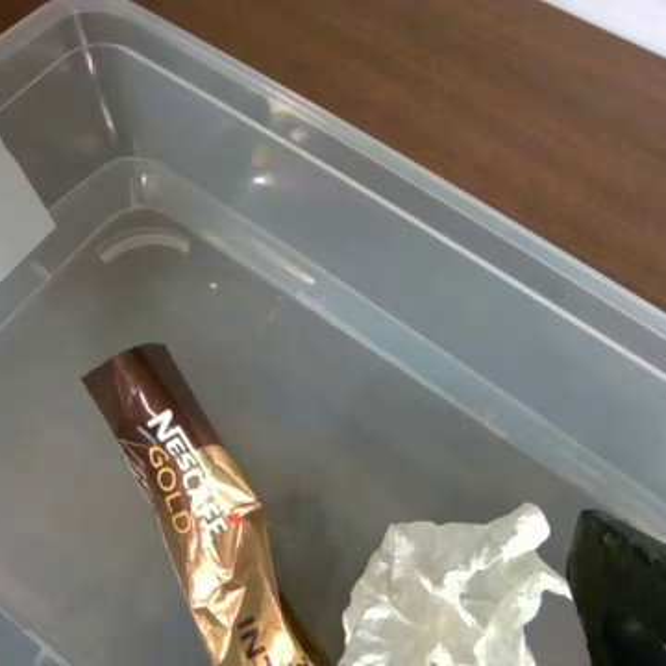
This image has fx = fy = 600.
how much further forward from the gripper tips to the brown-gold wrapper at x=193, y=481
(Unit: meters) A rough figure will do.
0.09 meters

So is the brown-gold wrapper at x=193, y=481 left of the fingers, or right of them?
left

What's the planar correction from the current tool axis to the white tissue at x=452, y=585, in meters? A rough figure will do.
0.05 meters to the right, 0.07 meters down

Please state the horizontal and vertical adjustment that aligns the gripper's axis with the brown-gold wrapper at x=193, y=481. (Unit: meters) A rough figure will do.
0.03 meters to the left, 0.07 meters down

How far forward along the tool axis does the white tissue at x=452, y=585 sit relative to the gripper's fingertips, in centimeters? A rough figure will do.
6 centimeters

